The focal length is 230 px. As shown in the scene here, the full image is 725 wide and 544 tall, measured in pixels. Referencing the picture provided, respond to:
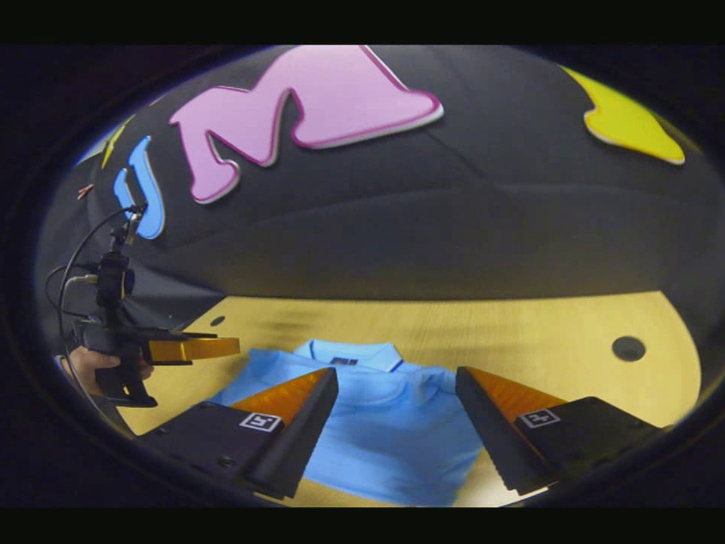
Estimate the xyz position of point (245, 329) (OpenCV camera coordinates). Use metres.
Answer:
(-0.280, 0.144, 0.466)

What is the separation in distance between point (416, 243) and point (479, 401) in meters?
0.243

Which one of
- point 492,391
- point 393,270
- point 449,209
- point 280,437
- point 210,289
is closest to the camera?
point 280,437

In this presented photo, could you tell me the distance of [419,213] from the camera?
261 mm

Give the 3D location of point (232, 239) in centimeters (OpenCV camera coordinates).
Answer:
(-25.3, -7.5, 38.1)

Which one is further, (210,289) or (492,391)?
(210,289)

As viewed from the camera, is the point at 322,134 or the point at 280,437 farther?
the point at 322,134

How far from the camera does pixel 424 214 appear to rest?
0.858 feet

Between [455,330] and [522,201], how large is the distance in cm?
22.5

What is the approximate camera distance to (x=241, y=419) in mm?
63

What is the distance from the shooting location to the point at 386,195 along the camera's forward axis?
254mm

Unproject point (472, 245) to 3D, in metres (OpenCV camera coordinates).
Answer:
(0.143, -0.043, 0.275)

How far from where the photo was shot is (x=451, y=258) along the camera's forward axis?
302mm

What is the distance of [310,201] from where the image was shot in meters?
0.283

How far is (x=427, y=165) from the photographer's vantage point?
0.692 ft

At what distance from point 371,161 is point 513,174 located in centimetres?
15.7

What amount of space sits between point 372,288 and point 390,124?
298 mm

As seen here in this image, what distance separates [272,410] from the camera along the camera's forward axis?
8.2 cm

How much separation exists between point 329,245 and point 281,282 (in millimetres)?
185

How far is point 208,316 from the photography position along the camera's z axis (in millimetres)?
590

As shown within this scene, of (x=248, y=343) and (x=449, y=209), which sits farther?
(x=248, y=343)

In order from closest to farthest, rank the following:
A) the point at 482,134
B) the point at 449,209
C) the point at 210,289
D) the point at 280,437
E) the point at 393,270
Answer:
the point at 280,437, the point at 482,134, the point at 449,209, the point at 393,270, the point at 210,289

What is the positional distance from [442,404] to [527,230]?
262mm
